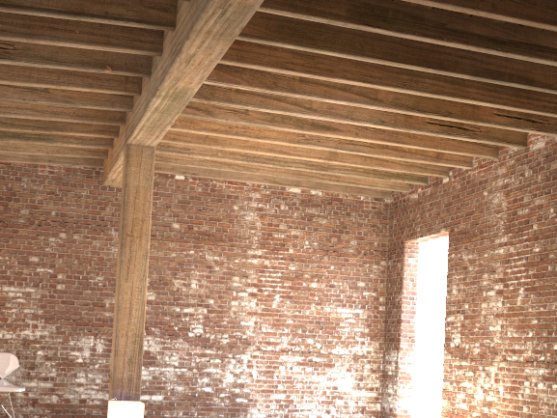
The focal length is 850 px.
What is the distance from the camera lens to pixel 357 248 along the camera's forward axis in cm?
1238

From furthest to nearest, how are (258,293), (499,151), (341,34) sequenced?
(258,293)
(499,151)
(341,34)

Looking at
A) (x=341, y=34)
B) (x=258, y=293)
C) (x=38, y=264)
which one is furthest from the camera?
(x=258, y=293)

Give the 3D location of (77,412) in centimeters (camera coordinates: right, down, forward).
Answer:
(-259, 263, 1090)

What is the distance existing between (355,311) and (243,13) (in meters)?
7.41

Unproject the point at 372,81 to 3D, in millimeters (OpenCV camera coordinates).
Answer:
(806, -1090, 7499)

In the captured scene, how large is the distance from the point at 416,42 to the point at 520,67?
979 millimetres

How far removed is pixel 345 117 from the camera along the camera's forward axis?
8.67m

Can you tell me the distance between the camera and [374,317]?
12.3 metres

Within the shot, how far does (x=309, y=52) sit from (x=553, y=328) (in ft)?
12.1

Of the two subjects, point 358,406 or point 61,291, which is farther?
point 358,406

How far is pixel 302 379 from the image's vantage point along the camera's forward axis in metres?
11.8

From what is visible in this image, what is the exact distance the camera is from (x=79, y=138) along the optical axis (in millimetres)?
10210

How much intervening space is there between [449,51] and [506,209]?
298cm

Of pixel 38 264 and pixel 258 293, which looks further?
pixel 258 293

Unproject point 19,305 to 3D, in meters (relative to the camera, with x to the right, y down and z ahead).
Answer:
(-3.27, 1.23, 10.90)

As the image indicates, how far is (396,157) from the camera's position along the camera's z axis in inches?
397

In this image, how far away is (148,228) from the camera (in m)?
8.87

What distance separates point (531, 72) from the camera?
24.0 ft

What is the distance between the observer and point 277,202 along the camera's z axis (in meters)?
12.1

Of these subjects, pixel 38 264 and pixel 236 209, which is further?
pixel 236 209

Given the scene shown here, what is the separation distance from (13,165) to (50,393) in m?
2.94

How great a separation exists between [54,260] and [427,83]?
571 cm
